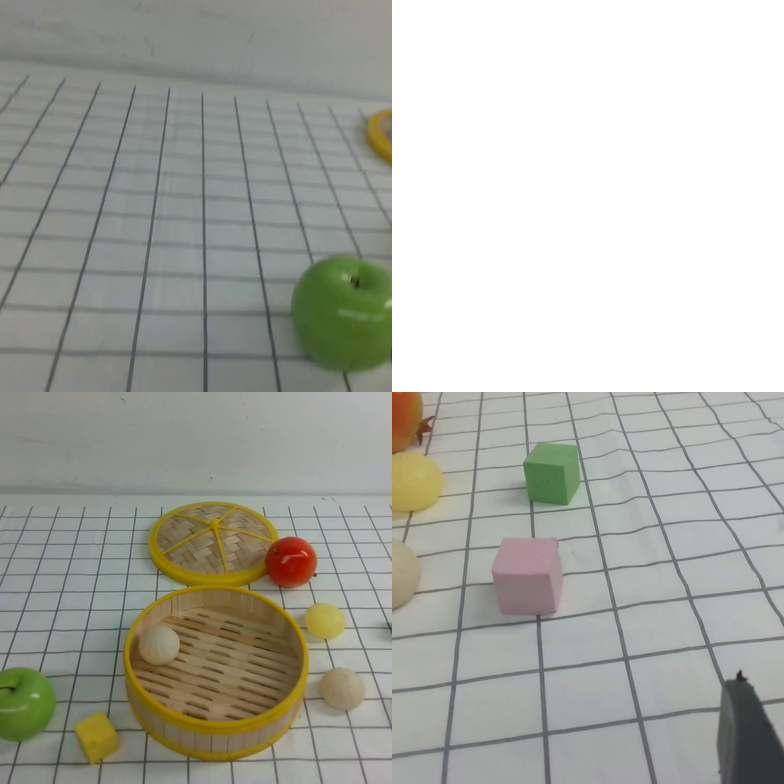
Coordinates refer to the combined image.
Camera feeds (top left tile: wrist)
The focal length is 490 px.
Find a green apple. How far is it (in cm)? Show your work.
Location: (344, 312)
Endpoints: (333, 370), (354, 255)
Apparent span = sqrt((354 - 333)**2 + (370 - 255)**2) = 117 px
Physical span ~ 7.7 cm
Depth = focal length * physical span / apparent span = 490 * 7.7 / 117 = 32.2 cm
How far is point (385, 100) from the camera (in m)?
0.782
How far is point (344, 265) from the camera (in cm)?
32.8
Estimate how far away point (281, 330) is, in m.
0.362
